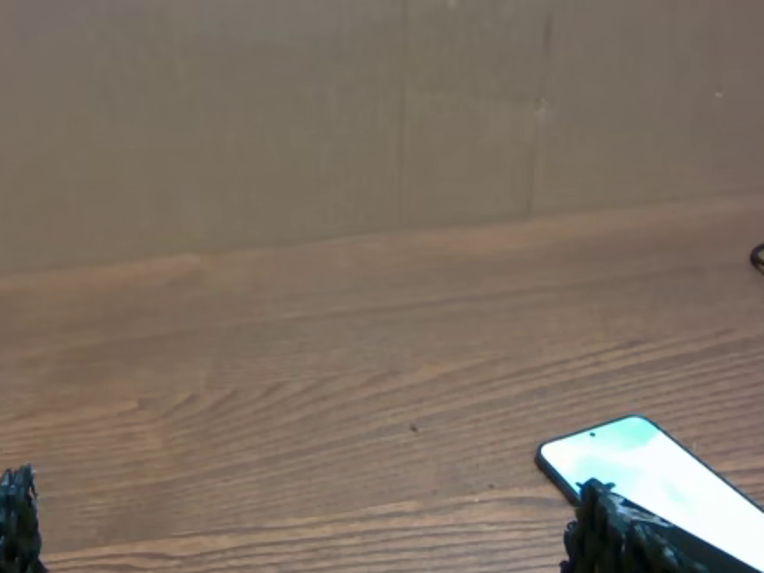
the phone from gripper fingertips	27.7cm.
